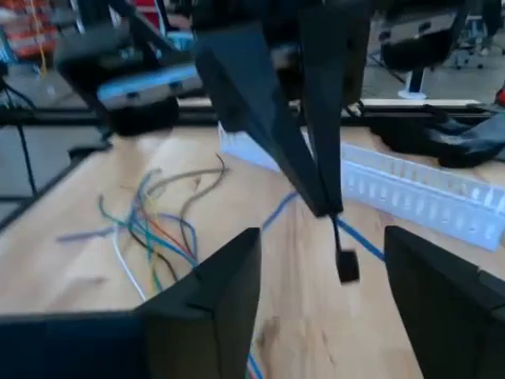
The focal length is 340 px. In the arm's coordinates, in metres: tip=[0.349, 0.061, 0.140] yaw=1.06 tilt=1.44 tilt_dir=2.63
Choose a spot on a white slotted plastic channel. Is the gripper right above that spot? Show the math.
White slotted plastic channel: pixel (426, 195)
Going straight down, the gripper lands: below the image
Error right in the image ≈ 0.128 m
Error up in the image ≈ 0.225 m
Image right, in the arm's axes = (cos(yaw), sin(yaw)) = (cos(1.06), sin(1.06)) = (0.489, 0.872)
Image up, in the arm's axes = (-sin(yaw), cos(yaw)) = (-0.872, 0.489)
Move = error right * image right + error up * image up = 0.128 * (0.489, 0.872) + 0.225 * (-0.872, 0.489) = (-0.134, 0.222) m
Goal = tip + move = (0.349, 0.061) + (-0.134, 0.222) = (0.215, 0.283) m
Length of the move = sqrt((-0.134)^2 + 0.222^2) = 0.259 m
Lined up (within 0.02 m)? 0.259 >= 0.02, so no
